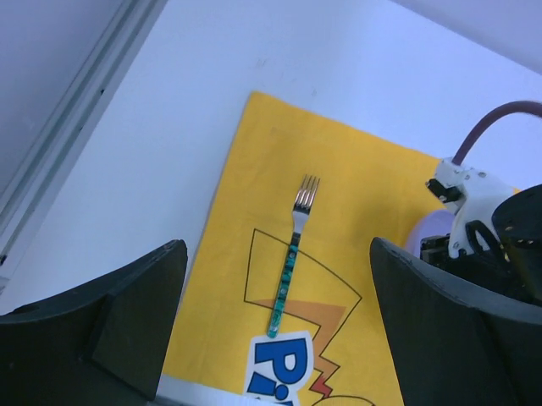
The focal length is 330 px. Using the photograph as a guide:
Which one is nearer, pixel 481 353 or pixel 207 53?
pixel 481 353

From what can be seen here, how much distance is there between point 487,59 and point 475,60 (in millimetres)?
29

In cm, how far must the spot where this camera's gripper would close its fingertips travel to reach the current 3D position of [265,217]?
28.6

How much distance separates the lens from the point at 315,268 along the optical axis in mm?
434

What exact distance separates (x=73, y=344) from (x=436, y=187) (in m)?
0.287

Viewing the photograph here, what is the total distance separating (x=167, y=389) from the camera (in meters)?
0.363

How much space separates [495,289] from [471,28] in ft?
1.892

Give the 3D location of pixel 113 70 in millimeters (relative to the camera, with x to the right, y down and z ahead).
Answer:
(-222, -182, 449)

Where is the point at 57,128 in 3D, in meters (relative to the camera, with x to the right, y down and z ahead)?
(-0.278, -0.095, 0.417)

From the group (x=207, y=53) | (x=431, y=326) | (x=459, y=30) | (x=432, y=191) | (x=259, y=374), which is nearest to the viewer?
(x=431, y=326)

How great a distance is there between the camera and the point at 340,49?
0.538m

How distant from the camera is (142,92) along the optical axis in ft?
1.454

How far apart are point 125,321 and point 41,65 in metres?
0.427

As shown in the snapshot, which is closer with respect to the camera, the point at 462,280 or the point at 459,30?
the point at 462,280

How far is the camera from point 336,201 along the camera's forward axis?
0.464 metres

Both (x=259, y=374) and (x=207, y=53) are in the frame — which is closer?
(x=259, y=374)

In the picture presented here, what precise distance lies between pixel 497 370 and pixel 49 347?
3.35 inches

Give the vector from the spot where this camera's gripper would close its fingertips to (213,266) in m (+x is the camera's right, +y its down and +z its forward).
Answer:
(-0.076, 0.058, 0.256)

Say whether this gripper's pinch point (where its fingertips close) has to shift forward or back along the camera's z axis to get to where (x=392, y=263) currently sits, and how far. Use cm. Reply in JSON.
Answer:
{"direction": "back", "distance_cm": 3.0}

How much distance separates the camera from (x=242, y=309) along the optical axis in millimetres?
400

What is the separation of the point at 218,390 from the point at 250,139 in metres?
0.315

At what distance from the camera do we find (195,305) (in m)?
0.389

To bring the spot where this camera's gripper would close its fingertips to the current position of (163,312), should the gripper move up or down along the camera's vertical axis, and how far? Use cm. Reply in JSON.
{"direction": "down", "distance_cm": 2.0}

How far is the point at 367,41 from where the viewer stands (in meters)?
0.556

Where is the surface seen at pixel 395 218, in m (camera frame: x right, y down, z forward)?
(0.175, 0.022, 0.479)

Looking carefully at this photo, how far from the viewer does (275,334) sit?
0.397 meters

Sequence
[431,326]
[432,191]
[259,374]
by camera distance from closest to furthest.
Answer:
[431,326] < [432,191] < [259,374]
